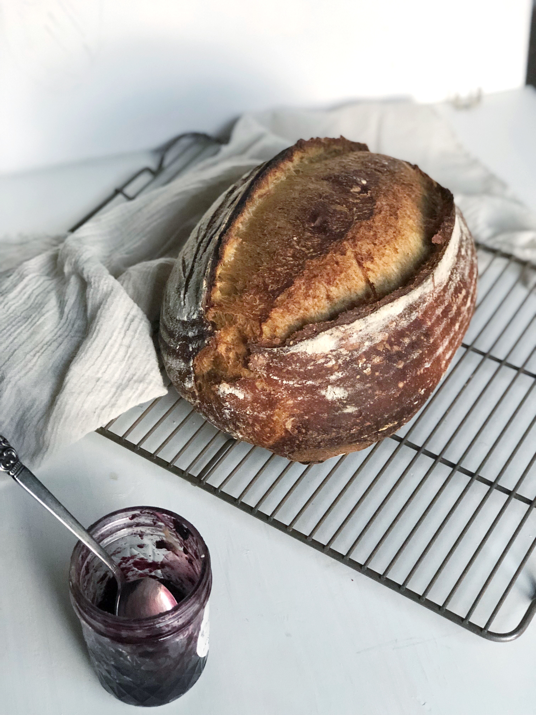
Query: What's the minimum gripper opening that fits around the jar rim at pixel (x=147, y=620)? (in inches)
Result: 2.7 inches.
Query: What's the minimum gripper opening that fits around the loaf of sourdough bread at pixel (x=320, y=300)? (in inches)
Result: 7.8 inches.
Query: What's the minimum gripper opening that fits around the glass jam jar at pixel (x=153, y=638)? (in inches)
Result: 2.7 inches.
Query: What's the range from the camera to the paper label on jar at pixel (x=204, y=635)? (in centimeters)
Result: 56.3 centimeters.
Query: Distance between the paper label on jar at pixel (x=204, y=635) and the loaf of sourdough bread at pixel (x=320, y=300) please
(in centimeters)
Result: 20.4 centimeters.
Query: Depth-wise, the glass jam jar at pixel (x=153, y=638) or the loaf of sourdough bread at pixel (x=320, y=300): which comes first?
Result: The glass jam jar.
